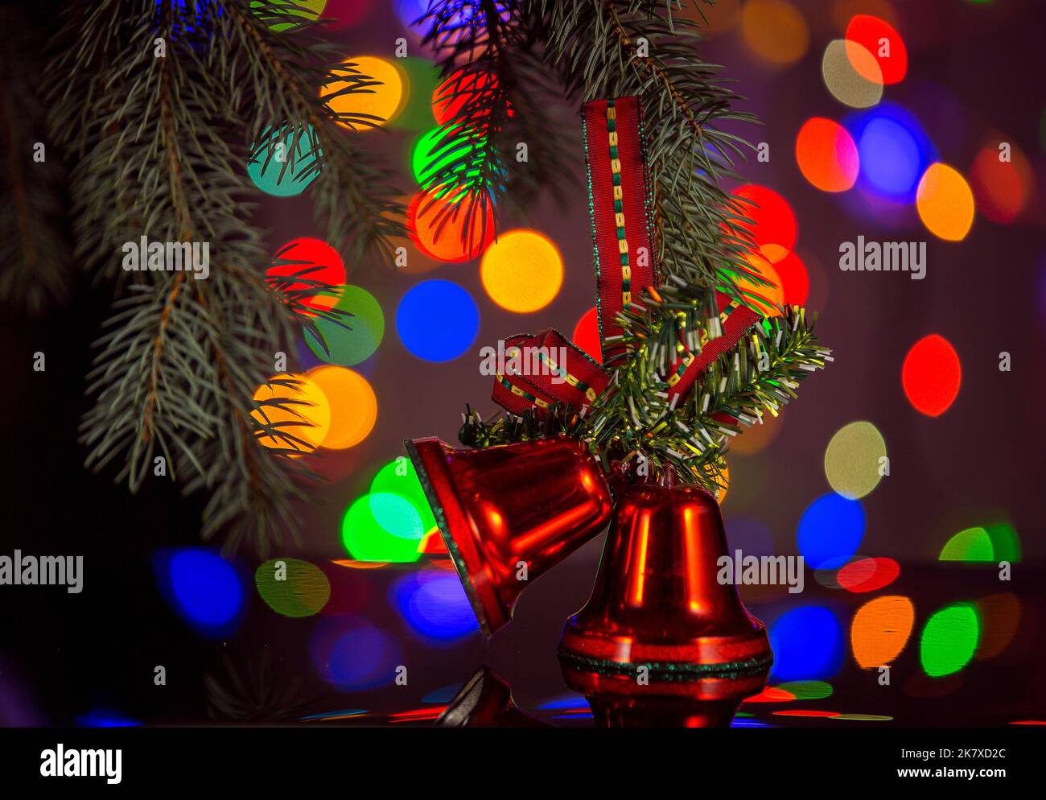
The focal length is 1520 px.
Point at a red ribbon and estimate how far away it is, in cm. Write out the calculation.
Position in the image: (612, 276)
Edge pixels: (590, 402), (637, 97)
Size in pixels = √((637 − 590)² + (402 − 97)²) = 309 px
Actual size ≈ 8.8 cm
Distance from the camera = focal length × actual size ÷ size in pixels = 1520 × 8.8 ÷ 309 = 43.3 cm
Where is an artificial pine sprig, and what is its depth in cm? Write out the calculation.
Position in the image: (669, 422)
Edge pixels: (463, 441), (829, 360)
Size in pixels = √((829 − 463)² + (441 − 360)²) = 375 px
Actual size ≈ 10.5 cm
Distance from the camera = focal length × actual size ÷ size in pixels = 1520 × 10.5 ÷ 375 = 42.6 cm
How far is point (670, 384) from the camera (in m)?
0.412
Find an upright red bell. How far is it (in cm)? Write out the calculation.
Position in the image: (665, 597)
Edge pixels: (658, 486), (669, 678)
Size in pixels = √((669 − 658)² + (678 − 486)²) = 192 px
Actual size ≈ 5.3 cm
Distance from the camera = focal length × actual size ÷ size in pixels = 1520 × 5.3 ÷ 192 = 42.0 cm
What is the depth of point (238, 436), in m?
0.459
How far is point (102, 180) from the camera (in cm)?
46.3
